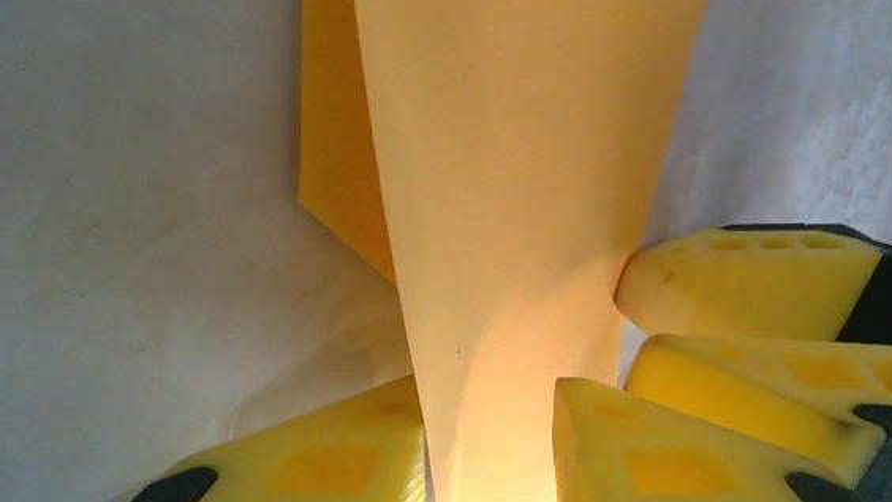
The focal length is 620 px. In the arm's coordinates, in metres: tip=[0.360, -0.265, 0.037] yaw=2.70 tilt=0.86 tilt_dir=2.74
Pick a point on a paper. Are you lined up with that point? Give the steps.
Paper: pixel (522, 32)
Where the gripper would land if lowered vertically: (416, 351)
Gap right in the image: about 0.025 m
Gap up in the image: about 0.050 m
Image right, in the arm's axes = (cos(yaw), sin(yaw)) = (cos(2.70), sin(2.70)) = (-0.904, 0.427)
Image up, in the arm's axes = (-sin(yaw), cos(yaw)) = (-0.427, -0.904)
Move = gap right * image right + gap up * image up = 0.025 * (-0.904, 0.427) + 0.050 * (-0.427, -0.904) = (-0.044, -0.035) m
New position = tip + move = (0.360, -0.265) + (-0.044, -0.035) = (0.316, -0.300) m
Length of the move = sqrt((-0.044)^2 + (-0.035)^2) = 0.056 m
Lined up (within 0.02 m)? 0.056 >= 0.02, so no
